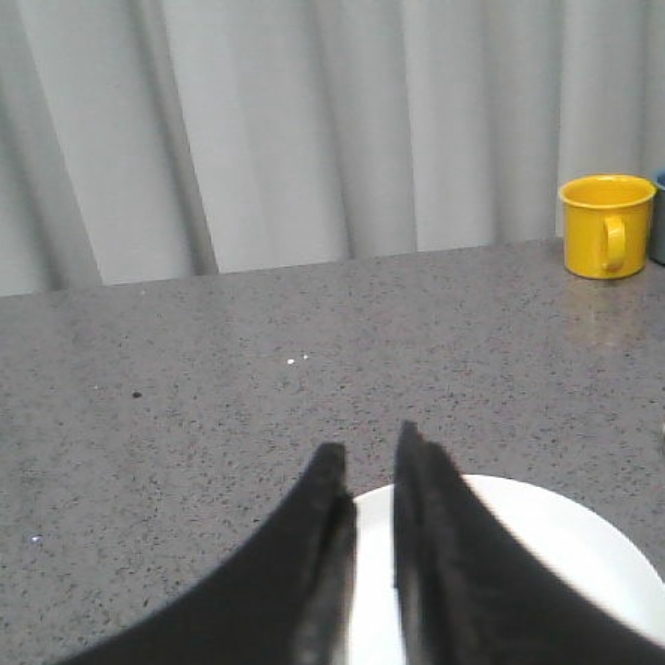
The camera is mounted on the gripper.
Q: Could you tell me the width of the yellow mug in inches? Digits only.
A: 2.6
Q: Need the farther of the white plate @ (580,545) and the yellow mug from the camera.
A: yellow mug
